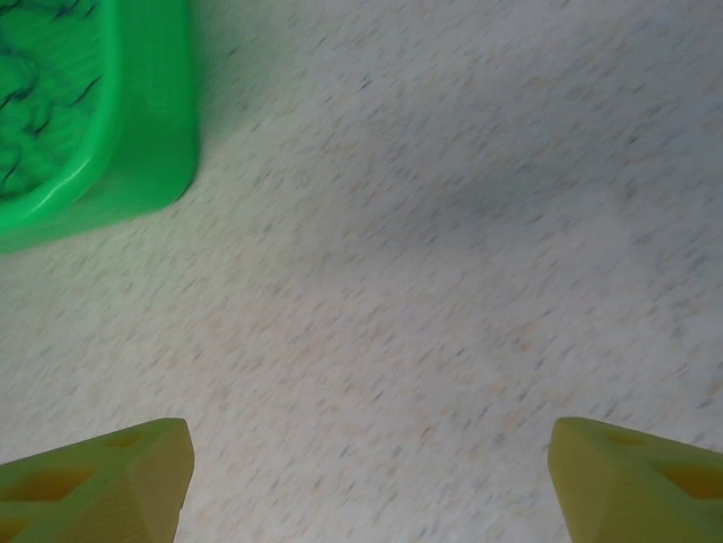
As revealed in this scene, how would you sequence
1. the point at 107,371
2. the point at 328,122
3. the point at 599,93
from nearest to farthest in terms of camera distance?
the point at 599,93
the point at 328,122
the point at 107,371

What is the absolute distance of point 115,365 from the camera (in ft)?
0.93

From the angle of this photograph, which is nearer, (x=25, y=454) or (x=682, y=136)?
(x=682, y=136)

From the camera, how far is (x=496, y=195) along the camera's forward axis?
0.22 m

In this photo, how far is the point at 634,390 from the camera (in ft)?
0.63

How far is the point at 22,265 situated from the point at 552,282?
14.33 inches

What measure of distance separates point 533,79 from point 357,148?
9.9 centimetres

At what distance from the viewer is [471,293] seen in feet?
0.72

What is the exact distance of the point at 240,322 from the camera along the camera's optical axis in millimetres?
260

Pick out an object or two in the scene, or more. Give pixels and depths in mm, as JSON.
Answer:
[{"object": "green basket", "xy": [137, 136], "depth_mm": 222}]

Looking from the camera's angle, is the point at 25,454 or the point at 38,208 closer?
the point at 38,208

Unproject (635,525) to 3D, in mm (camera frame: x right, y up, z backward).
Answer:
(41, -37, -66)

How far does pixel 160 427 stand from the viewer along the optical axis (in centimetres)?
8.5

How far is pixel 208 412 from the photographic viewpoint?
258mm

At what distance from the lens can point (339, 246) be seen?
0.25 meters

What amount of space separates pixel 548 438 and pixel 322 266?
0.465 feet

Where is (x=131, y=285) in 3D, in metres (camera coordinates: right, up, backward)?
(-0.153, -0.006, -0.290)

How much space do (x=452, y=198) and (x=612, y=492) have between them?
17.7 centimetres
